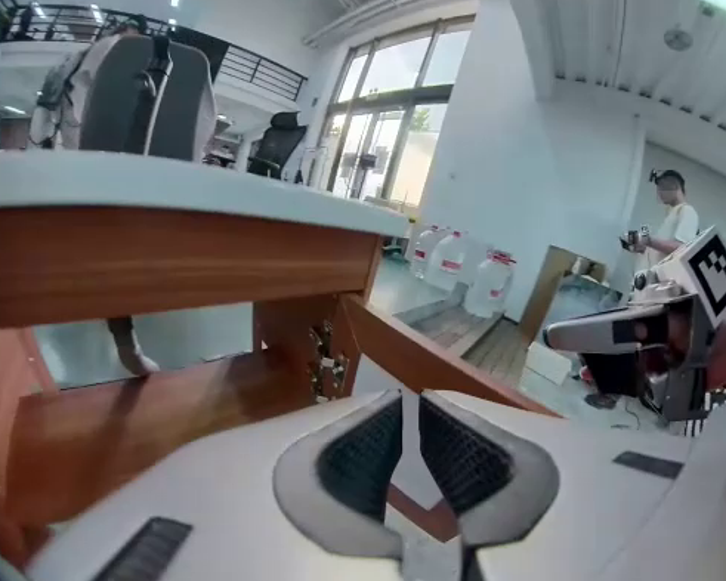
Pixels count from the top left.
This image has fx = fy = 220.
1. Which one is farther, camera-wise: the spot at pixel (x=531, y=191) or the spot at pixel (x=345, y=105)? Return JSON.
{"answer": "spot at pixel (x=345, y=105)"}
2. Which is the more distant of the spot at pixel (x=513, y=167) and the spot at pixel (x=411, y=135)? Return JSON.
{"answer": "spot at pixel (x=411, y=135)"}
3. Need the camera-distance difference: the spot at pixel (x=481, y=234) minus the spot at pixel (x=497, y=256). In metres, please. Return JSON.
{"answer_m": 0.60}
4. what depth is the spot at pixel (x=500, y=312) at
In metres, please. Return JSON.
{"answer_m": 1.94}
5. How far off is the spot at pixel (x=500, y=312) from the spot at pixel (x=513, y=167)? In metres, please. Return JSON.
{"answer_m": 1.67}
